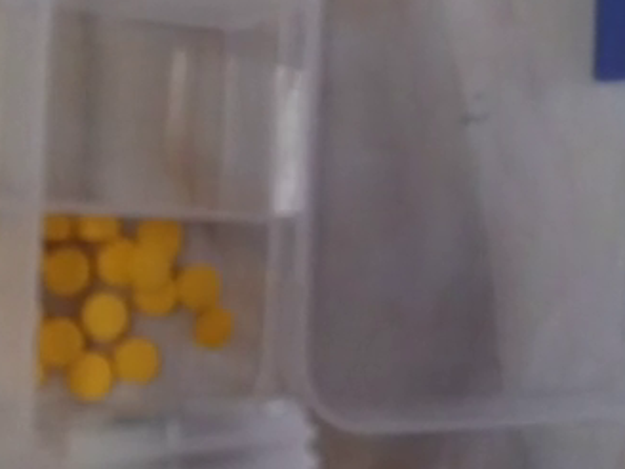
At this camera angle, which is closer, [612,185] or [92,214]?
[92,214]

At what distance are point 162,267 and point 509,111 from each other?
0.211 feet

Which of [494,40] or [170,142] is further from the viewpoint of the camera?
[494,40]

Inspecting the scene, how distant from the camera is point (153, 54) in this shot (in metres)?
0.120

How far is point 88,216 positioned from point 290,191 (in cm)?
3.0

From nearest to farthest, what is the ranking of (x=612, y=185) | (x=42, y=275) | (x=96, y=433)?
(x=96, y=433)
(x=42, y=275)
(x=612, y=185)

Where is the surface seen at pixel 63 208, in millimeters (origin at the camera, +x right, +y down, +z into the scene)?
(-29, -3, 111)

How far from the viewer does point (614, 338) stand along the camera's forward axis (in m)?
0.168

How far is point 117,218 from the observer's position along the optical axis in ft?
0.380

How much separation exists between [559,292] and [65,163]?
0.281 feet

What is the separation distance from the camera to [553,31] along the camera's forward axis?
0.157 meters

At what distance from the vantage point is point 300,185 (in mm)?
132

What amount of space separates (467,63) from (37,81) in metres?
0.068

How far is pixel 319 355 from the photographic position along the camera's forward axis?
135 millimetres

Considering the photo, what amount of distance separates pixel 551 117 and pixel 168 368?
0.250 ft

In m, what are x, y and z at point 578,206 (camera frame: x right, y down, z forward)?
(0.044, -0.005, 0.161)

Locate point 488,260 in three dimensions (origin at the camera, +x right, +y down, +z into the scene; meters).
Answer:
(0.027, 0.004, 0.151)

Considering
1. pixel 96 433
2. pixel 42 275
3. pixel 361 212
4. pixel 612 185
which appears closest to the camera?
pixel 96 433

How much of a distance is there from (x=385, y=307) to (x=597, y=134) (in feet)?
0.171

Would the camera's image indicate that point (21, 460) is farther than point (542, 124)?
No

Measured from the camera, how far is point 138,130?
0.390 ft

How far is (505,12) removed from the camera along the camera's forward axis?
0.151 meters

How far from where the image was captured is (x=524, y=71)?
15.4 centimetres
